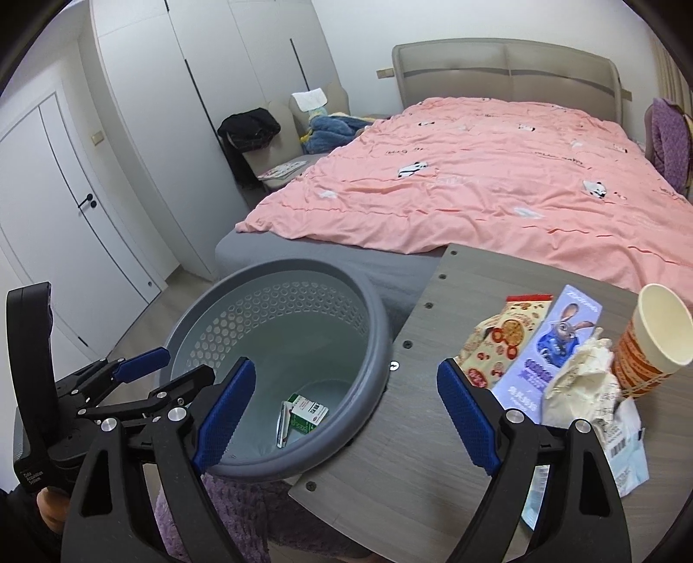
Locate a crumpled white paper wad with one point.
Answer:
(581, 377)

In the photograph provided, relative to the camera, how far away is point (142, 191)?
4.214 ft

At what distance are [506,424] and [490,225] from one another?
473 mm

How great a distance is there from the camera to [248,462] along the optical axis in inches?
5.97

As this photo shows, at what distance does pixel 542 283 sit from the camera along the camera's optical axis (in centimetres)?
22.6

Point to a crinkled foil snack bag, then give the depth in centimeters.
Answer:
[498, 342], 17.0 centimeters

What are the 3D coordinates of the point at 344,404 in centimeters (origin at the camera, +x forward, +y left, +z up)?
(17.4, 0.2, -8.0)

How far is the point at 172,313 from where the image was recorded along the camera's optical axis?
152.3cm

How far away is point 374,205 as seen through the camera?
64.3cm

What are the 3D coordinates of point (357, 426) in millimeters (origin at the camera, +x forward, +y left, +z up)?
(174, -8, -98)

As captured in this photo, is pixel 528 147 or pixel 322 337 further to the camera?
pixel 528 147

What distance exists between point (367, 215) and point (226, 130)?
52.06 inches

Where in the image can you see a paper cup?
(654, 338)

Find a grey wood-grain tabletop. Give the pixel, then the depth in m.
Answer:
[433, 433], 0.166 m

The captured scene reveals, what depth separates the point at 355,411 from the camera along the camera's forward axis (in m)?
0.174

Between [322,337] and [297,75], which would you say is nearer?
[322,337]

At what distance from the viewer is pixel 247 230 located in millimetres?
837

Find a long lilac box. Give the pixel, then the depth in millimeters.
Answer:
[550, 347], 150 millimeters

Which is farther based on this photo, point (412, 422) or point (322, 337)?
point (322, 337)

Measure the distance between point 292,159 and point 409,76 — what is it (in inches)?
49.28

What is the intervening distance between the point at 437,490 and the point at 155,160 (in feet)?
5.644

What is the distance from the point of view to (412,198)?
610 mm
